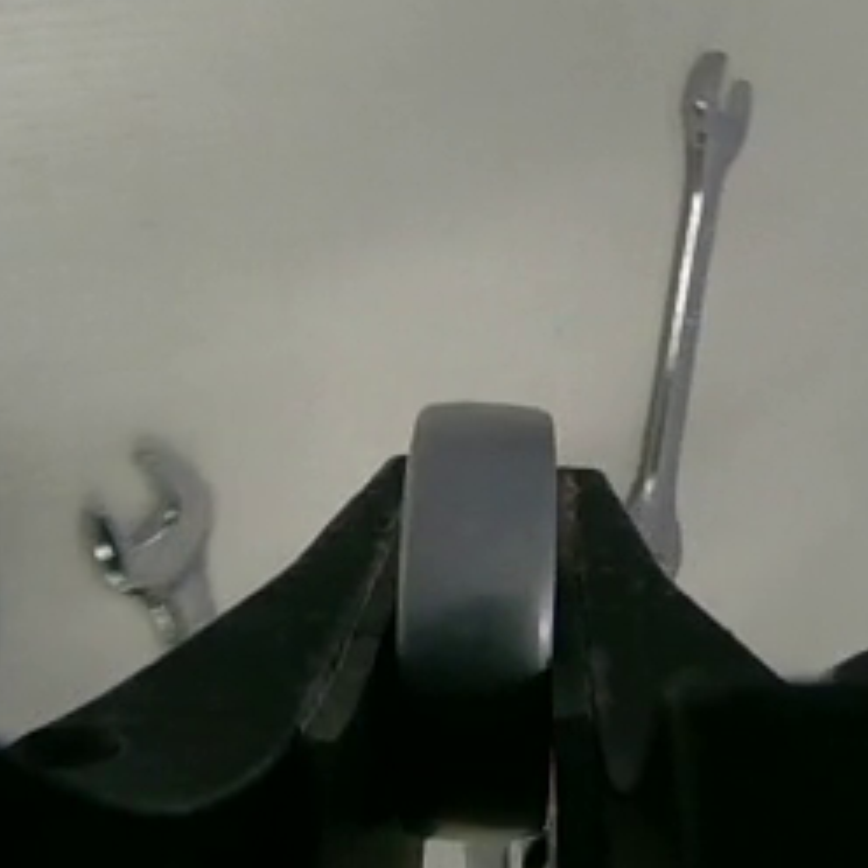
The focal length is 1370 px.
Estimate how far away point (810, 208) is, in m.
0.512
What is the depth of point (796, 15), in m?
0.479
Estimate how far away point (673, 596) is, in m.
0.103
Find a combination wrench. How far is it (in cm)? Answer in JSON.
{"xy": [152, 561], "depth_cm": 28.6}
